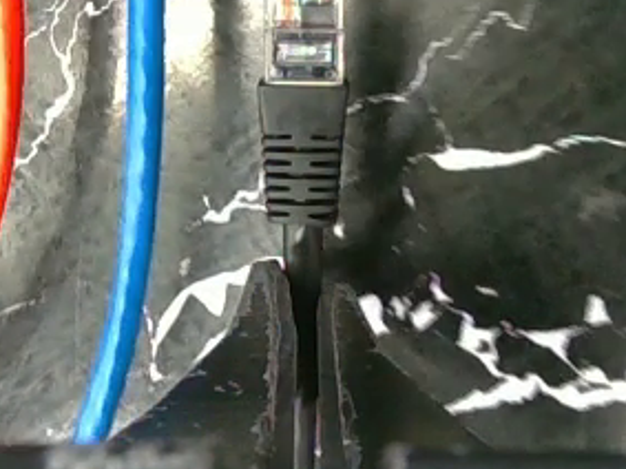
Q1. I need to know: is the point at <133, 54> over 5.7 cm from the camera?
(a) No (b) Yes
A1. (b)

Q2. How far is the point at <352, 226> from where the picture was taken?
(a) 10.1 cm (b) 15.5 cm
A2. (b)

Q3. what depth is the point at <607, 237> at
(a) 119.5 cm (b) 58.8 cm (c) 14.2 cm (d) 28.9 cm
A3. (c)

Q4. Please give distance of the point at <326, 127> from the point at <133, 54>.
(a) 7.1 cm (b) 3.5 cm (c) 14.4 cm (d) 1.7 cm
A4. (b)

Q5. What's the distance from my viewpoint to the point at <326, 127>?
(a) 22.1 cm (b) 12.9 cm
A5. (b)

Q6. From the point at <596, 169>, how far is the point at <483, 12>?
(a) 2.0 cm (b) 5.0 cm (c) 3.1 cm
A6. (c)

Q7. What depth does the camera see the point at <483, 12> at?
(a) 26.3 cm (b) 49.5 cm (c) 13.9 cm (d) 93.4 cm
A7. (c)

